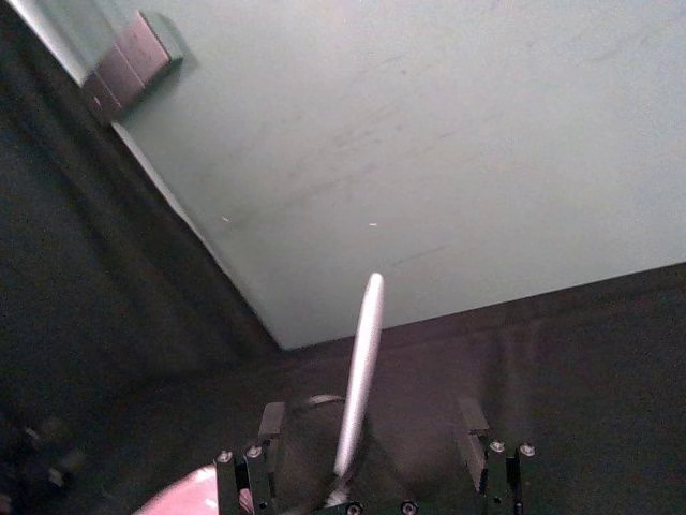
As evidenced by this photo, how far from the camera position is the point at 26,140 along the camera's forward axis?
0.82 m

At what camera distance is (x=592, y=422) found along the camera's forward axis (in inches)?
11.36

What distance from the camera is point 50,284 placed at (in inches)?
32.92

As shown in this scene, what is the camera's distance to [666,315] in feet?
1.05

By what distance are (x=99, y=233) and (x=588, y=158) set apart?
0.92 meters

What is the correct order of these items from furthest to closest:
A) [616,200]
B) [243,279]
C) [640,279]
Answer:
[243,279] > [616,200] > [640,279]

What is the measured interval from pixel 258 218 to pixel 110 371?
45.9cm

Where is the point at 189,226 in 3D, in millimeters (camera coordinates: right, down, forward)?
(-352, -72, 967)

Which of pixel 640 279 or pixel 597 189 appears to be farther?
pixel 597 189

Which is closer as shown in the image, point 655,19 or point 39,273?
point 655,19

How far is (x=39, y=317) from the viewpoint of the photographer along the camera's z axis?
81.9 cm

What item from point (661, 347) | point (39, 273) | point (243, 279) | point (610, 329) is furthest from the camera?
point (243, 279)

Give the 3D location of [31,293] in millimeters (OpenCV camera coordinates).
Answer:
(-606, 69, 814)

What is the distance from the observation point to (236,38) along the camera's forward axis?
712 millimetres

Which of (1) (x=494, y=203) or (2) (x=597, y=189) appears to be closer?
(2) (x=597, y=189)

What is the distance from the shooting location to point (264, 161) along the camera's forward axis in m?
0.82

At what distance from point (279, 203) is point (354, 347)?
432 mm

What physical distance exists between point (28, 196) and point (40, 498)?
62.8cm

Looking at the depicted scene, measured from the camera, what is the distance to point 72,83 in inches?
33.51

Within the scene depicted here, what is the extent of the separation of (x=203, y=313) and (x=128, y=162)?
0.37 metres

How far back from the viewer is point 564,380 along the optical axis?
0.33 metres

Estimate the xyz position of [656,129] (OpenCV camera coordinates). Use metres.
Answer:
(0.425, -0.174, 0.566)

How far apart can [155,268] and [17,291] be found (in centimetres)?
25.2
